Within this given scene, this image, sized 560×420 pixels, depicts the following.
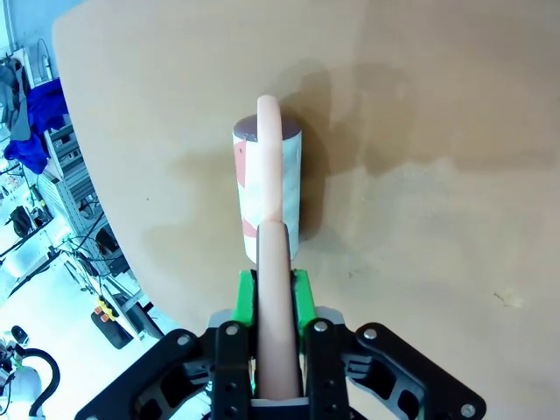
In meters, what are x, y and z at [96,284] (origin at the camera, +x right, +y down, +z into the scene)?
(-0.998, 0.374, 1.493)

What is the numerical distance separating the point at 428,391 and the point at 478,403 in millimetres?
20

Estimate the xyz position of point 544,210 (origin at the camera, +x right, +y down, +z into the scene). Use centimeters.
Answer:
(14.8, -0.3, 13.3)

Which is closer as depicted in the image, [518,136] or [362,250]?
[518,136]

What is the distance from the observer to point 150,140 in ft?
0.981

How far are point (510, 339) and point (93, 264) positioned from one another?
1686 millimetres

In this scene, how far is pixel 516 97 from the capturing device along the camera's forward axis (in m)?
0.116

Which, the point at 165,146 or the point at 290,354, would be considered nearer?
the point at 290,354

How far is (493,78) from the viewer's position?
11.8 cm

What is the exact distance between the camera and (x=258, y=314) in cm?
12.7

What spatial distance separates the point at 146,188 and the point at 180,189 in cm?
7.3

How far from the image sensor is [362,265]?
0.771 feet

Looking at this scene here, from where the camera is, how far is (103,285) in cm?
145.9

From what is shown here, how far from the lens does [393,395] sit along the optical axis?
93 mm

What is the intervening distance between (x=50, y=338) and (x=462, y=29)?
4186mm

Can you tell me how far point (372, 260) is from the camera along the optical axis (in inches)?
8.93

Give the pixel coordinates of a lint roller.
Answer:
(266, 188)

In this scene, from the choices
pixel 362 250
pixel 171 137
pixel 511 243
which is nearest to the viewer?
pixel 511 243
